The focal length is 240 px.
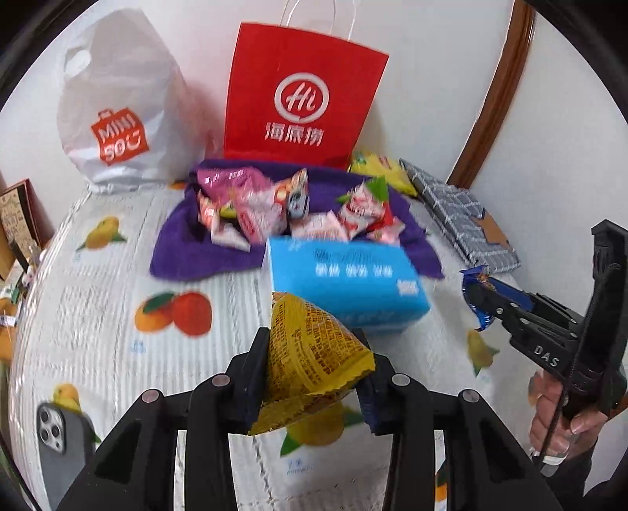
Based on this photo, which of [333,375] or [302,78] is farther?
[302,78]

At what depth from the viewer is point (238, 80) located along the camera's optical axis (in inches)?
9.99

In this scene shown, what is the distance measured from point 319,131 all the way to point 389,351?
339mm

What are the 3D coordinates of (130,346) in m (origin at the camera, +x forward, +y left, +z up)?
(0.171, 0.165, -0.067)

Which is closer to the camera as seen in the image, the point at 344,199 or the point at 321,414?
the point at 321,414

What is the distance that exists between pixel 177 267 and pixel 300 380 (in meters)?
0.195

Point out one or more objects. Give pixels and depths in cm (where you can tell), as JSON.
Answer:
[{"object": "white plastic bag", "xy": [118, 117]}, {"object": "phone", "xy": [59, 444]}, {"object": "fruit-print tablecloth", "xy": [86, 299]}, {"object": "purple towel", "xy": [185, 251], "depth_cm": 21.5}, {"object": "red paper bag", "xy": [298, 102], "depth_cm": 30.1}, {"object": "yellow snack packet", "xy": [314, 354], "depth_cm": 8.5}]

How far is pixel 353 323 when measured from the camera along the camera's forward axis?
20.3cm

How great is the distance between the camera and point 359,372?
0.078 m

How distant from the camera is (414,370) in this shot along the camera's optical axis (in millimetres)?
225

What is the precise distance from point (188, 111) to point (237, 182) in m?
0.169

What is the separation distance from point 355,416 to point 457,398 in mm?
143

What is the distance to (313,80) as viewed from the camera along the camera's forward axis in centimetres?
27.5

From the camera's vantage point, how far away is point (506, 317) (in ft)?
0.440

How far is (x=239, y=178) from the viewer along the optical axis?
26.7cm

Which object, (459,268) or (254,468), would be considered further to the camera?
(459,268)

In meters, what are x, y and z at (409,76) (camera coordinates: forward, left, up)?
(0.383, -0.232, 0.453)

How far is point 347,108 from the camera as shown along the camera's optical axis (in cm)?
31.9
